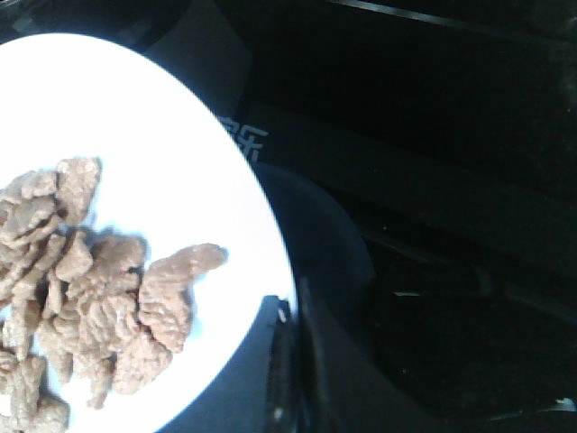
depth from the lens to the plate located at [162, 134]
13.0 centimeters
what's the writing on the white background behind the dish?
The background behind the dish is black, not white, with a bit of pale Chinese-looking lettering on it.
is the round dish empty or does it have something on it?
has something on it
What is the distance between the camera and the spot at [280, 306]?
10.3 centimeters
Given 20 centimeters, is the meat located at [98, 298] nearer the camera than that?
yes
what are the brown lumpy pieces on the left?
chunks of cooked-looking meat
